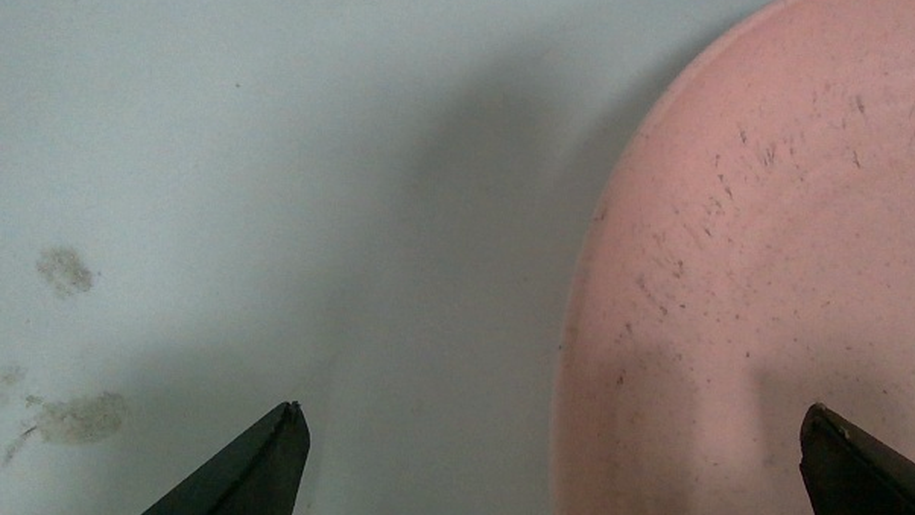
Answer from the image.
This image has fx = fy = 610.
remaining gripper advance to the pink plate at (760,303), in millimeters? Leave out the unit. 30
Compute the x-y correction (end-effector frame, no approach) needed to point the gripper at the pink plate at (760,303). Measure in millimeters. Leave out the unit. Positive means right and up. [+49, +2]
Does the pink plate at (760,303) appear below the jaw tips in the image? no
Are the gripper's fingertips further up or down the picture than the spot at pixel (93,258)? down
